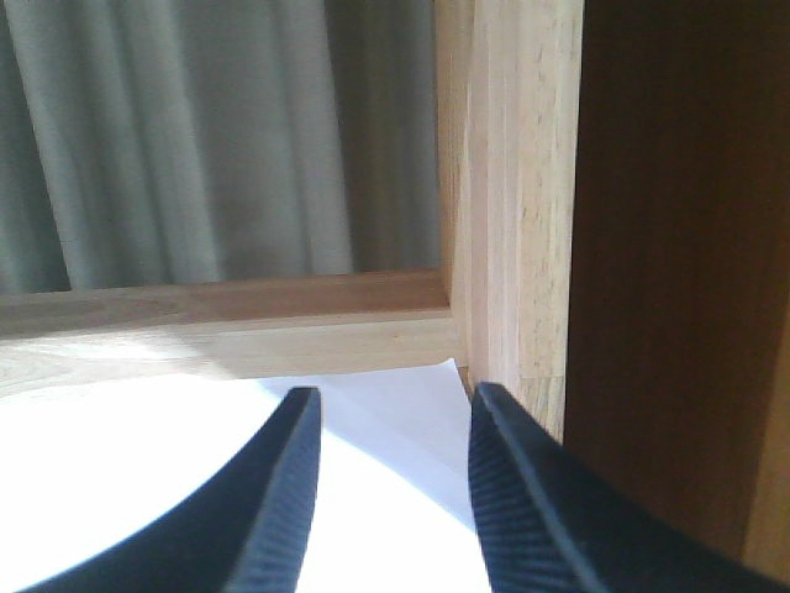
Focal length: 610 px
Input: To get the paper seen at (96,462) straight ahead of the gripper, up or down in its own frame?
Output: down
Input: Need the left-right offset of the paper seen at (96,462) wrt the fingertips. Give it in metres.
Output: 0.136 to the left
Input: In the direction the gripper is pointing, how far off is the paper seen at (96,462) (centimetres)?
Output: 13.7
